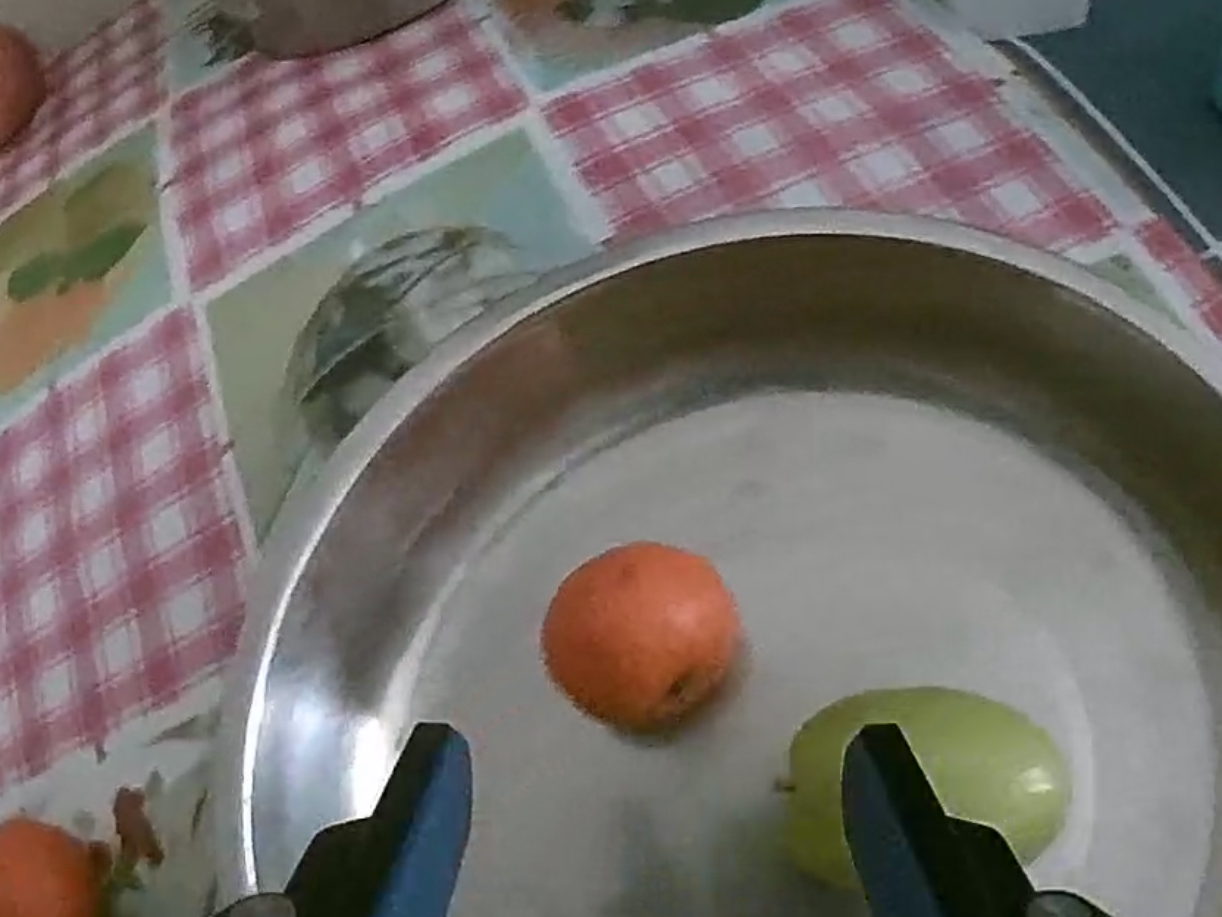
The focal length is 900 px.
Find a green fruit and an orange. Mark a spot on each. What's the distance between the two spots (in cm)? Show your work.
Green fruit: pixel (990, 761), depth ≈ 13.6 cm
Orange: pixel (639, 635), depth ≈ 16.2 cm
Gap in the image plane ≈ 6.1 cm
Depth gap = 16.2 − 13.6 = 2.6 cm
Straight-line distance = √(gap in the image plane² + depth gap²) = √(6.1² + 2.6²) = 6.6 cm
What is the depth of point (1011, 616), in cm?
17.8
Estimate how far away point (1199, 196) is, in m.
0.209
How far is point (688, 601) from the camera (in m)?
0.165
